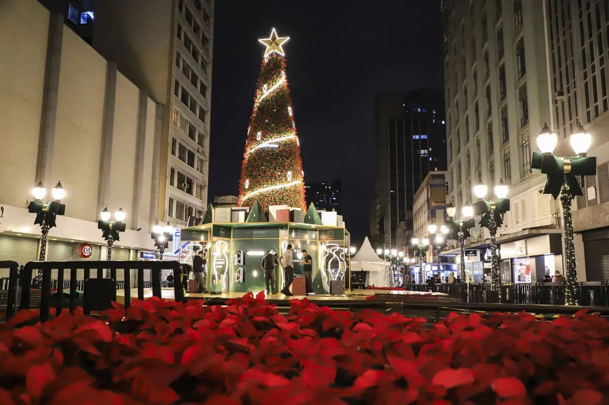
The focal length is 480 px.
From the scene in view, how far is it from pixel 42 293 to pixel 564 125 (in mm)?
29140

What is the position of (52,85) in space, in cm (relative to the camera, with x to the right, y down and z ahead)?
(-1640, -763, 3100)

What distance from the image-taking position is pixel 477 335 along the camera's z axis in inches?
90.3

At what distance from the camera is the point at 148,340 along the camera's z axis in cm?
222

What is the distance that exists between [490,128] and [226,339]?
1676 inches

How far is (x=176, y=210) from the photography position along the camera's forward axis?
175 feet

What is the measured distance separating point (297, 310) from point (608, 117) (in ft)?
77.2

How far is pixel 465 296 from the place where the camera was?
21.3 meters

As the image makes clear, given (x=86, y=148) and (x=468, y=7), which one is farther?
(x=468, y=7)

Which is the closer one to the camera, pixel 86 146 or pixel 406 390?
pixel 406 390

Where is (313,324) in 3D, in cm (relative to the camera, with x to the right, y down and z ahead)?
(6, 83, 324)

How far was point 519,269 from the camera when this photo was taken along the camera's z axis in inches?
1331

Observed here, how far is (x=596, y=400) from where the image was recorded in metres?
1.30

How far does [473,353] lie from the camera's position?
2031mm

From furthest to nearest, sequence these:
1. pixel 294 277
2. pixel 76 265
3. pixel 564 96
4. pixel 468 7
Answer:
1. pixel 468 7
2. pixel 564 96
3. pixel 294 277
4. pixel 76 265

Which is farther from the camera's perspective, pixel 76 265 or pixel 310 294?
pixel 310 294

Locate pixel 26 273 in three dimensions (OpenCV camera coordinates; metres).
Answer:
(-2.34, 0.60, 4.02)

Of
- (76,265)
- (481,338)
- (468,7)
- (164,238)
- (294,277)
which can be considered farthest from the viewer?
(468,7)

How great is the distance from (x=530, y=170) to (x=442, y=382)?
34196mm

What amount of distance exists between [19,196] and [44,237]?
11.2 meters

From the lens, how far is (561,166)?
11.3m

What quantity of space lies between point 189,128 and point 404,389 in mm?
59227

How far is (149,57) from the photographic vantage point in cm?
5109
